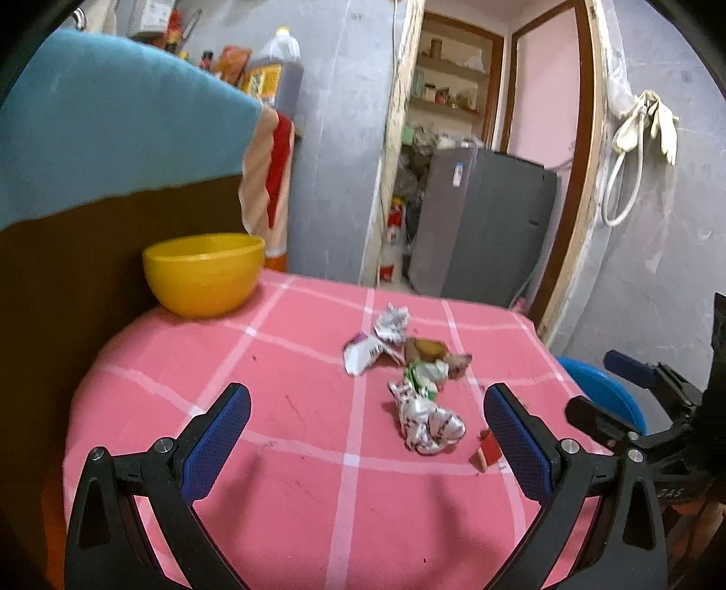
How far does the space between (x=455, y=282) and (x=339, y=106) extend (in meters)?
0.862

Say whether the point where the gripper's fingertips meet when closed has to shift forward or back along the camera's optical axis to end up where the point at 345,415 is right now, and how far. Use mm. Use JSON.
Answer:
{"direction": "forward", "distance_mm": 52}

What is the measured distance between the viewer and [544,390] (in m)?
0.219

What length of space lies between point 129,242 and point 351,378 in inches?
9.14

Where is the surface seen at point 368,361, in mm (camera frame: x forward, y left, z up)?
(229, -3, -47)

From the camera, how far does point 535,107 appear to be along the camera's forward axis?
108.2 cm

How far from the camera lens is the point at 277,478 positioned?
0.417 feet

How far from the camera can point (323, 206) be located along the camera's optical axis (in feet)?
2.204

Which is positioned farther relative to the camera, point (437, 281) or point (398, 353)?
point (437, 281)

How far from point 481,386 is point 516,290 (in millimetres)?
1172

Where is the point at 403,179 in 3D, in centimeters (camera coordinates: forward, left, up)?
(153.1, -23.5, 75.0)

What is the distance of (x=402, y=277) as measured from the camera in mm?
1725

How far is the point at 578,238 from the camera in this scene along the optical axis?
727mm

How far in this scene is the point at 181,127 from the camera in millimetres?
166

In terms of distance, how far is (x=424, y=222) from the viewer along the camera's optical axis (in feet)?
4.650

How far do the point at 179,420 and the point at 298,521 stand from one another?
0.312 feet

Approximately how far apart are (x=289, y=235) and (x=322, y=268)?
128 millimetres

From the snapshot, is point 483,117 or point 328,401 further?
point 483,117

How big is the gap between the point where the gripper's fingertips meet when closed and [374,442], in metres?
0.063

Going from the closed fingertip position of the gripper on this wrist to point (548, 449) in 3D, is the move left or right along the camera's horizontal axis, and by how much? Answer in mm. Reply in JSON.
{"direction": "right", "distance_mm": 54}

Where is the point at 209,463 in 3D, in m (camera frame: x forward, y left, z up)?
(0.068, 0.049, -0.050)

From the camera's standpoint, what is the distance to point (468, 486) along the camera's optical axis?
13.5 centimetres

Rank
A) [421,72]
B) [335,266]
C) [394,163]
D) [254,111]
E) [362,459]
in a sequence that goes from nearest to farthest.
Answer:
[362,459] → [254,111] → [394,163] → [335,266] → [421,72]

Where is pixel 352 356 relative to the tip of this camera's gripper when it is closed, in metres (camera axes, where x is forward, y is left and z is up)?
(0.109, 0.010, -0.010)

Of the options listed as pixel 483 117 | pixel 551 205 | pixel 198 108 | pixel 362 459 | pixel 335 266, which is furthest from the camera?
pixel 483 117

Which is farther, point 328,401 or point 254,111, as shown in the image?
point 254,111

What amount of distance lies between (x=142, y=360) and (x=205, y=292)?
8.3 centimetres
